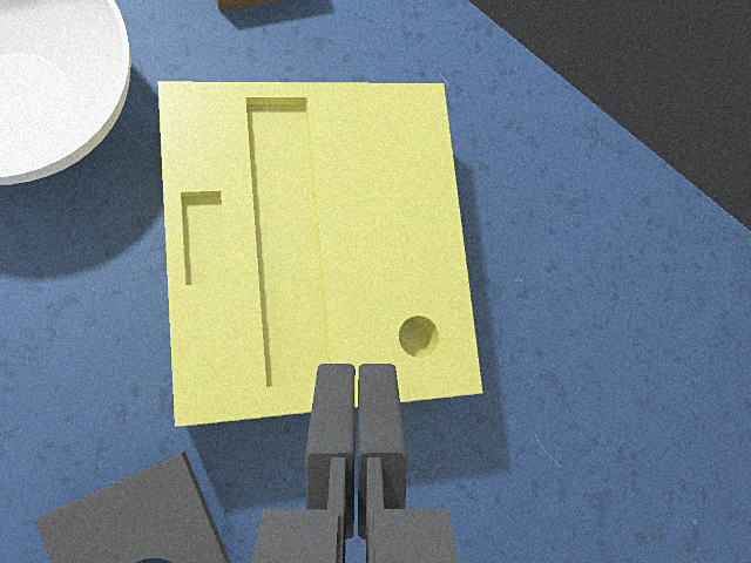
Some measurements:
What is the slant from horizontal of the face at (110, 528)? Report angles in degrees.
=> 0 deg
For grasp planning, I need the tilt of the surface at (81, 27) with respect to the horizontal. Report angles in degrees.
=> 48 deg
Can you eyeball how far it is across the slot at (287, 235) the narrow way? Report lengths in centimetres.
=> 3 cm
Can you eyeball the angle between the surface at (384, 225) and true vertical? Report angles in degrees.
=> 90 deg
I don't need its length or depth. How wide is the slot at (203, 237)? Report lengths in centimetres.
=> 2 cm
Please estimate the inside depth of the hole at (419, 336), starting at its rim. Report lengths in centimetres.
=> 2 cm
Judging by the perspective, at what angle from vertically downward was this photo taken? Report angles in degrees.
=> 16 deg
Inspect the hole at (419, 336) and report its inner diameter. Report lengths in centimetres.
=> 2 cm
